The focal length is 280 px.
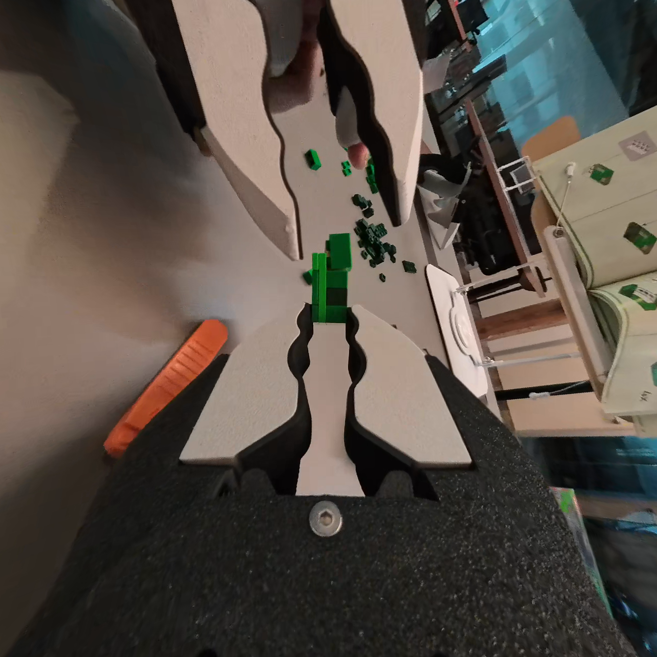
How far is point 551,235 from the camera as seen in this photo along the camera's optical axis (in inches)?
14.06

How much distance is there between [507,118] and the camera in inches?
146.96

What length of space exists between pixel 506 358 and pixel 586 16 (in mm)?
4090

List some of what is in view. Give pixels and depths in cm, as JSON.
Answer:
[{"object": "small green lego assembly", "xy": [331, 284], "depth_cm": 12.5}, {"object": "open instruction booklet", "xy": [604, 231], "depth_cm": 33.2}]

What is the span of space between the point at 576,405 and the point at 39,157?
4.00 m

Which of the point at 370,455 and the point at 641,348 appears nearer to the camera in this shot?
the point at 370,455

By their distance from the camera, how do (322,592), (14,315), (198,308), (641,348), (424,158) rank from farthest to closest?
1. (424,158)
2. (641,348)
3. (198,308)
4. (14,315)
5. (322,592)

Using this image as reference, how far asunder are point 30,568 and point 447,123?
5.35 meters

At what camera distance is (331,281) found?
125mm

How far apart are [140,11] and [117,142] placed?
0.262ft

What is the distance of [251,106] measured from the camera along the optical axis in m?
0.10

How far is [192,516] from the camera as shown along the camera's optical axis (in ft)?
0.16

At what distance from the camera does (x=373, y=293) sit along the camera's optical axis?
0.30m

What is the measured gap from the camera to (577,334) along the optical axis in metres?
0.37

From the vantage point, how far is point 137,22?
0.276ft

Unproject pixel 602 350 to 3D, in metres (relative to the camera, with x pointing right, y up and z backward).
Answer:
(0.342, -0.028, -0.343)

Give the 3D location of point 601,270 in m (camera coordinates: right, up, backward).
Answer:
(0.330, 0.070, -0.334)

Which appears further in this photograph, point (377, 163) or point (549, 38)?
point (549, 38)
